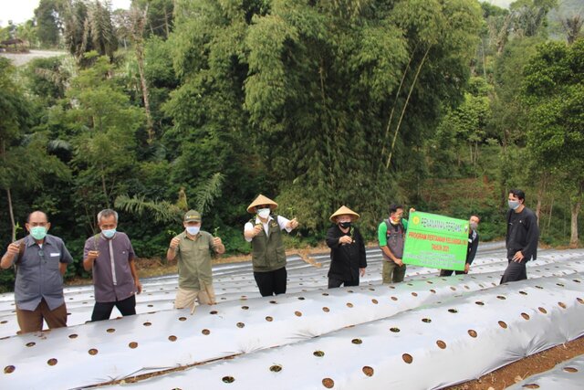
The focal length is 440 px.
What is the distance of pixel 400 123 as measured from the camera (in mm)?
12961

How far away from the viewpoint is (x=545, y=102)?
12031mm

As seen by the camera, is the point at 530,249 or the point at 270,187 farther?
the point at 270,187

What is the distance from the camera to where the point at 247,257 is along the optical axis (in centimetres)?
1312

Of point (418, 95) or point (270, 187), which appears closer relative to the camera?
point (418, 95)

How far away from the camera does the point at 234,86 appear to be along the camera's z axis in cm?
1151

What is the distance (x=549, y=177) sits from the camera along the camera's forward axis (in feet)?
45.8

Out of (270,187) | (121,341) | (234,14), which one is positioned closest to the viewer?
(121,341)

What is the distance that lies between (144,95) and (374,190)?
30.5ft

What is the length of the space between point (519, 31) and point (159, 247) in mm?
27597

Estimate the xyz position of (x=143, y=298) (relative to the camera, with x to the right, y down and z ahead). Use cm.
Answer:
(-191, 133, 565)

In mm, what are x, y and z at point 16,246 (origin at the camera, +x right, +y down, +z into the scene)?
(-2013, 374, 3211)

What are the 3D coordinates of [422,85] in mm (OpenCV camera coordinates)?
(3856, -3247, 13016)

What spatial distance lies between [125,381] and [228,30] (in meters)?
9.33

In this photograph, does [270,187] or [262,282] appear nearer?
[262,282]

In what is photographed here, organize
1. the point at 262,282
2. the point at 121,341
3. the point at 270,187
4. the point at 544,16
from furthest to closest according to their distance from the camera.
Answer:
the point at 544,16 > the point at 270,187 > the point at 262,282 > the point at 121,341

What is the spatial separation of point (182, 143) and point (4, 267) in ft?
41.9

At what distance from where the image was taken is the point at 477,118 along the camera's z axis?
21.5m

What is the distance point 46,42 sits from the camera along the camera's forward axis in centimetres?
3734

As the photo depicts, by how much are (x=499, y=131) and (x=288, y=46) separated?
11.4 metres

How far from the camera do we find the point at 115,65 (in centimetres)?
1744

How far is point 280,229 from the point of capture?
13.9ft

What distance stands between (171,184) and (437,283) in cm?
1095
